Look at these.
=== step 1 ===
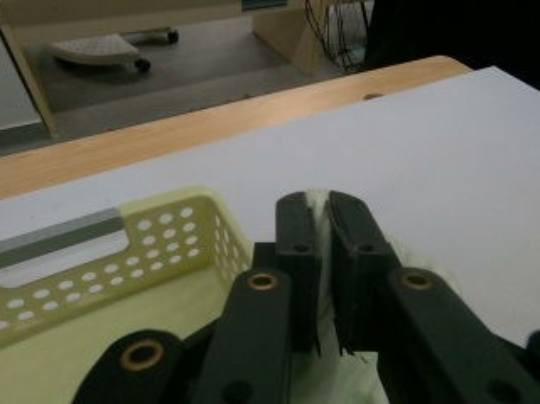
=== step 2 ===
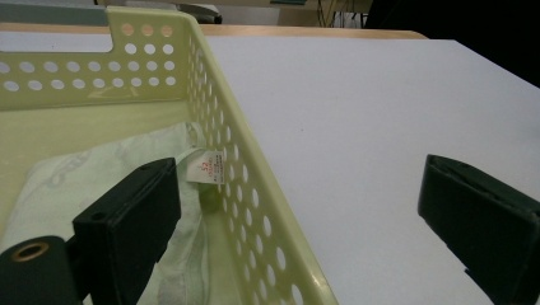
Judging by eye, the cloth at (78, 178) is seventeen centimetres from the camera.
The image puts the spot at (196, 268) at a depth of sixteen centimetres.
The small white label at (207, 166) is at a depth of eighteen centimetres.
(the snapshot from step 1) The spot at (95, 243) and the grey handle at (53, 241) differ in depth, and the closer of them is the grey handle at (53, 241).
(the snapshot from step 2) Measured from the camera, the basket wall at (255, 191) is thirteen centimetres away.
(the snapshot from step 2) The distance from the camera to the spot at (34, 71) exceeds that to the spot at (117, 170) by four centimetres.
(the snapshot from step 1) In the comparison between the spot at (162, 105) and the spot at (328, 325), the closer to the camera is the spot at (328, 325).
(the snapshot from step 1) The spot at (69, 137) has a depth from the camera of one hundred thirty-four centimetres.
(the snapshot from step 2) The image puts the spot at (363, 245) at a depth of twenty centimetres.
